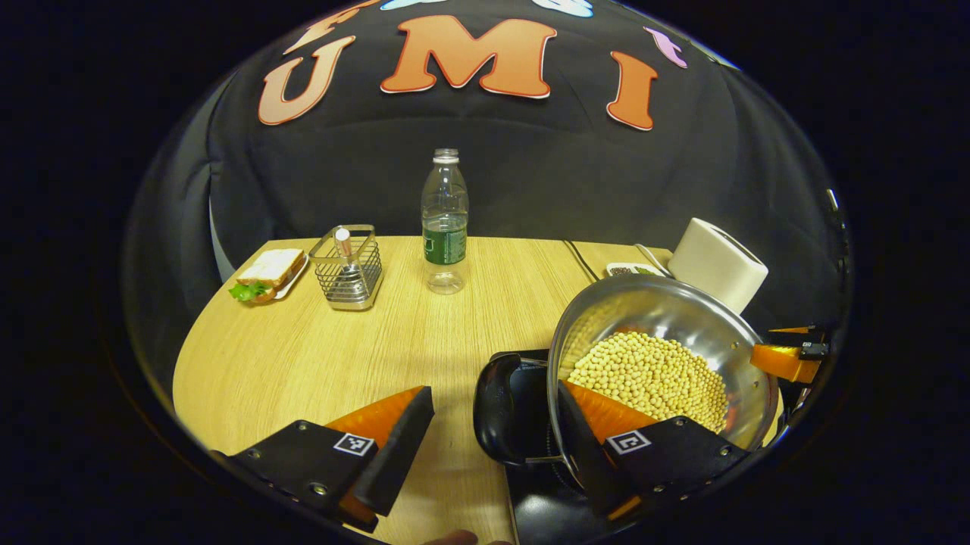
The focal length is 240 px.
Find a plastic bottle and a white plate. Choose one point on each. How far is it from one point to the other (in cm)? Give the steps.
Plastic bottle: pixel (445, 191), depth: about 28.5 cm
White plate: pixel (284, 290), depth: about 31.2 cm
Gap in the image plane: about 33.1 cm
Depth gap = 31.2 - 28.5 = 2.7 cm
Distance = sqrt(gap in the image plane^2 + depth gap^2) = sqrt(33.1^2 + 2.7^2) = 33.2 cm
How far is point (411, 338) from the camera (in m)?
0.288
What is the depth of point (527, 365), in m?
0.202
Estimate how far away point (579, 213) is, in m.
0.576
